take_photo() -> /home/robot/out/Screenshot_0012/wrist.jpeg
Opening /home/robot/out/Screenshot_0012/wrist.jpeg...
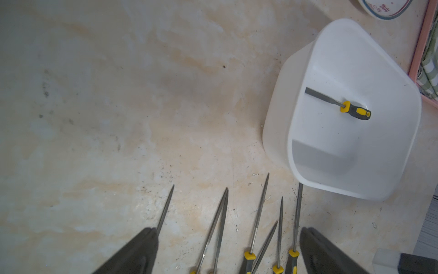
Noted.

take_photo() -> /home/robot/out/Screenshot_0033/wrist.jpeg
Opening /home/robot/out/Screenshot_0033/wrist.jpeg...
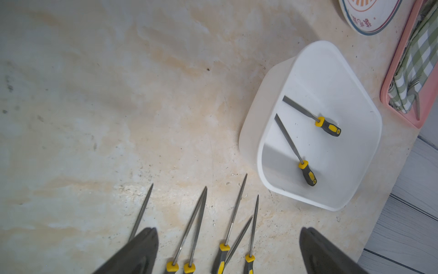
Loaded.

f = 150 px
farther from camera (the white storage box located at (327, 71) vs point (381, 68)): Point (381, 68)
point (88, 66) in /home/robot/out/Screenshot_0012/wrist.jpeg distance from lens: 0.133 m
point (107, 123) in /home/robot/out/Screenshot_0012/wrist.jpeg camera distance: 0.145 m
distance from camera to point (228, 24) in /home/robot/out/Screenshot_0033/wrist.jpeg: 0.174 m
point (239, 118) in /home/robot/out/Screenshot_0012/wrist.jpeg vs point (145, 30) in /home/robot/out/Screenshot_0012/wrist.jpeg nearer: Point (145, 30) in /home/robot/out/Screenshot_0012/wrist.jpeg
